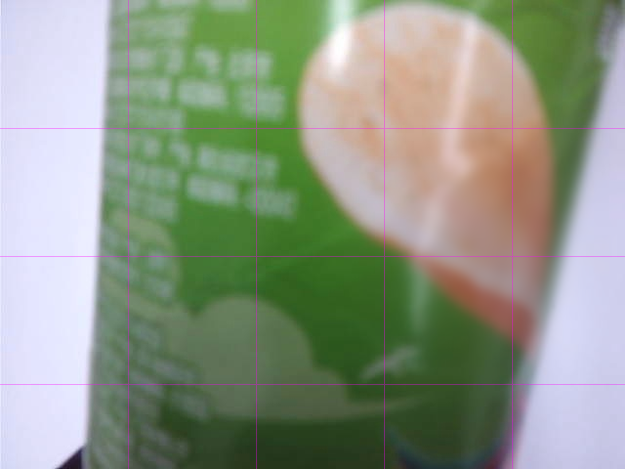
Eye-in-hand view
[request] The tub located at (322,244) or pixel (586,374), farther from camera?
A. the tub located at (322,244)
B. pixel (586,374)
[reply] B
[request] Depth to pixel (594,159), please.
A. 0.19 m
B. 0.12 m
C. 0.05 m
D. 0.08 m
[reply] A
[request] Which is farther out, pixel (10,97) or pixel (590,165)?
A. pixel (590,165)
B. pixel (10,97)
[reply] B
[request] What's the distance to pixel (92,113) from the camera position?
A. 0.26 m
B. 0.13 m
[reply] A
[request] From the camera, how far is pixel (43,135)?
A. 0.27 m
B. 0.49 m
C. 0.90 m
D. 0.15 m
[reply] A
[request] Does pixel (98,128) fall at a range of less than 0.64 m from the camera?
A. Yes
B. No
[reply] A
